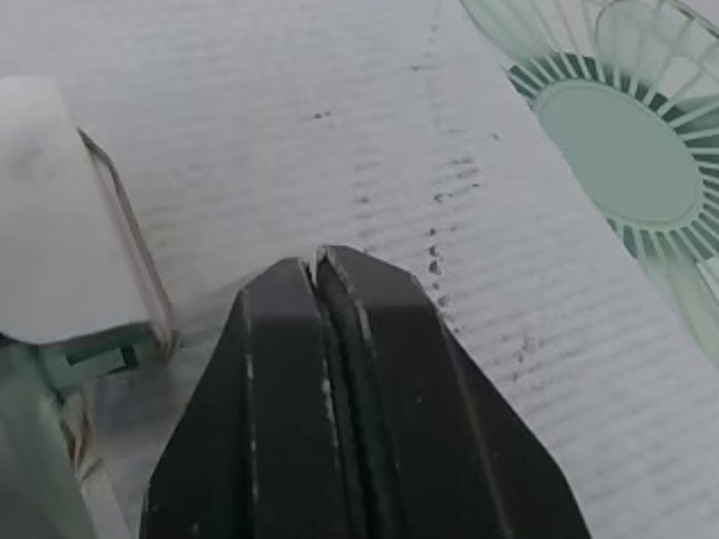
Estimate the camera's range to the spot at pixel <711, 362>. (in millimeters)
Approximately 123 millimeters.
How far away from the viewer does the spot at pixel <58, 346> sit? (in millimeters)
Looks like 89 millimeters.
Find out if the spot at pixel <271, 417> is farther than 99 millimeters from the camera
no
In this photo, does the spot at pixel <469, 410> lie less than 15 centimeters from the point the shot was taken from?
yes
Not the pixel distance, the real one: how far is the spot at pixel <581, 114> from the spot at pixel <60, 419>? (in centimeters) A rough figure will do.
Somewhere around 9 centimeters.
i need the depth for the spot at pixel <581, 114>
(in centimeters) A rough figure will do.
It's 14 centimeters away.
